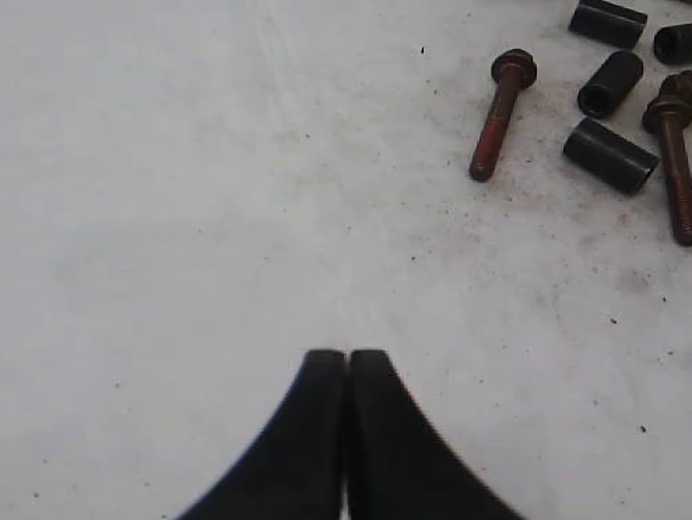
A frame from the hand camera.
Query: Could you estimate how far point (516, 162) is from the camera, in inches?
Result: 11.2
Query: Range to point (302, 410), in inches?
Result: 3.7
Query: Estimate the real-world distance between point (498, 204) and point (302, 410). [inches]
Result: 7.6
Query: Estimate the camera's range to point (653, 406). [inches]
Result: 8.9
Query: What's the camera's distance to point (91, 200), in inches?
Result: 9.7
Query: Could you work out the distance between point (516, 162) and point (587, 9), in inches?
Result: 4.3
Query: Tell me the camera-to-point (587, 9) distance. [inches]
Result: 13.2
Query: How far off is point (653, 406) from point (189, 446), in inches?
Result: 5.7
